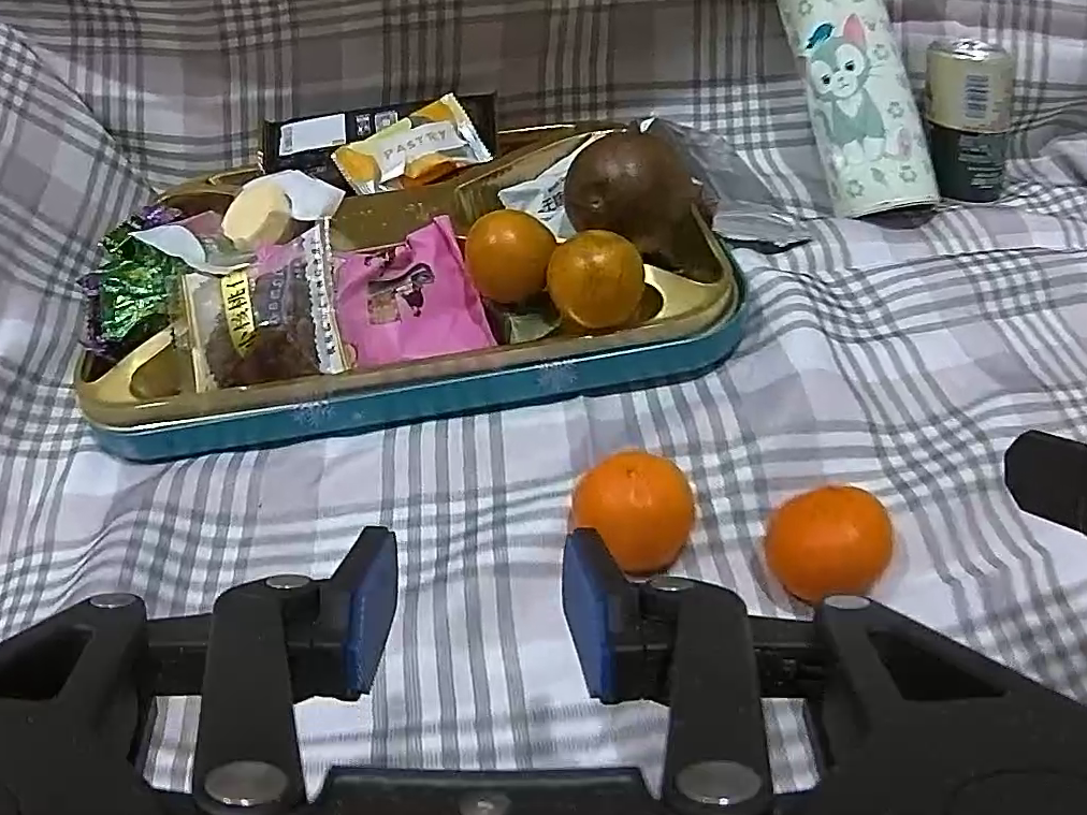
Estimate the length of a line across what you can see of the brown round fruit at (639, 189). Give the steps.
Real size ≈ 6.1 cm
Opposite edges: (571, 166), (694, 208)
Apparent size = √((694 - 571)² + (208 - 166)²) = 130 px
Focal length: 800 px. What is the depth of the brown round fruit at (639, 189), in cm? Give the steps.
Distance from the camera = focal length · real size / apparent size = 800 · 6.1 / 130 = 37.5 cm
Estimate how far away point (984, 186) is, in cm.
41.3
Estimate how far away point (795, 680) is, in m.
0.09
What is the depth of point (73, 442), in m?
0.34
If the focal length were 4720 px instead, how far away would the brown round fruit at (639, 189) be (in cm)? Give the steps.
Distance from the camera = focal length · real size / apparent size = 4720 · 6.1 / 130 = 221.5 cm
